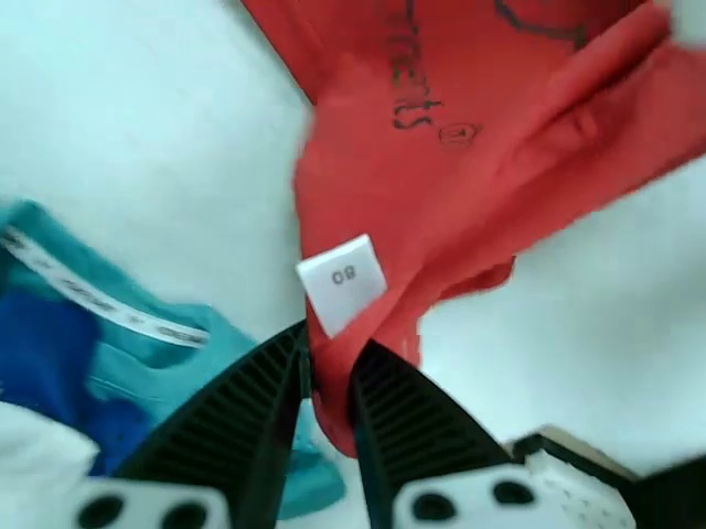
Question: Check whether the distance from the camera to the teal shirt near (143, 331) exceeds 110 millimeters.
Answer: Yes

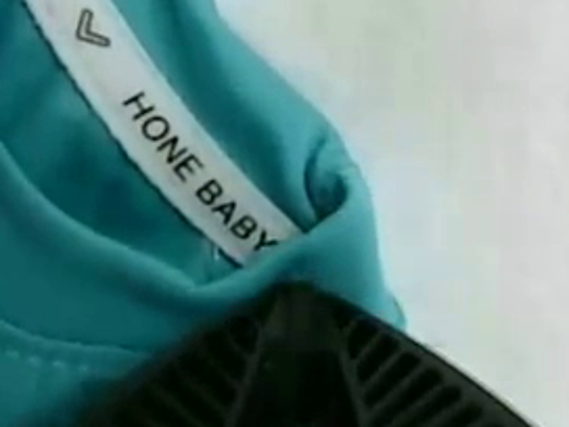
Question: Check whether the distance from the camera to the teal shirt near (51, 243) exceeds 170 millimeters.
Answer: No

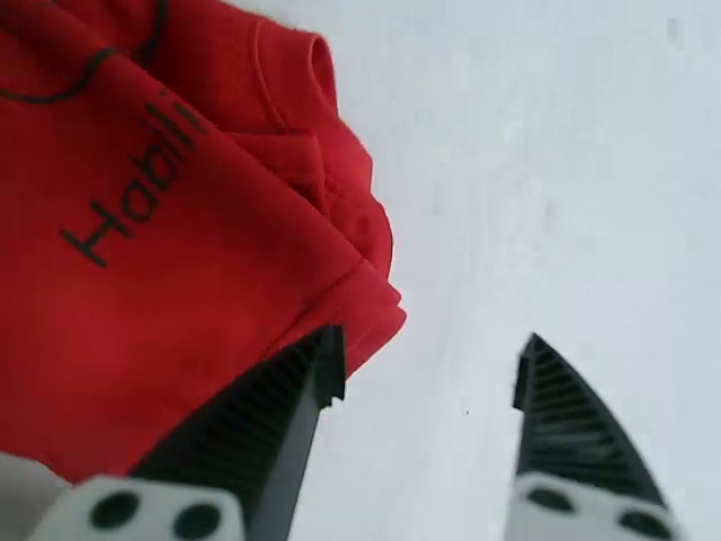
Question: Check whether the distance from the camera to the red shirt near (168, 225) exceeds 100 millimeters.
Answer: Yes

